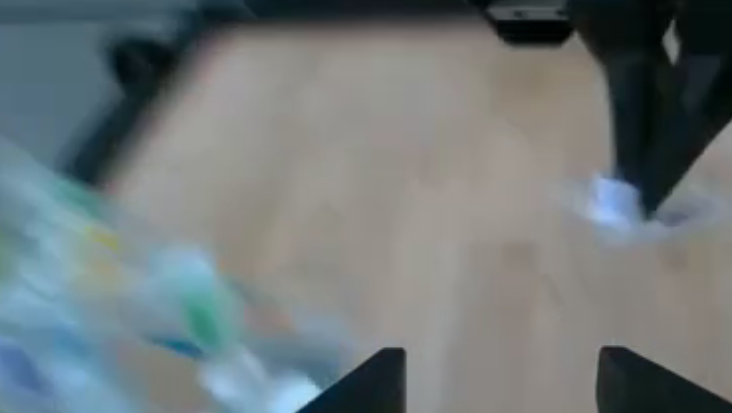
the spot at pixel (381,241) distance to camera = 42 centimetres
distance camera to the spot at pixel (596,16) = 23 centimetres
sensor-to-spot at pixel (584,116) distance = 47 centimetres
distance camera to the spot at pixel (508,100) = 50 centimetres
point-to-point distance the spot at pixel (233,241)–the spot at pixel (584,116) = 27 centimetres
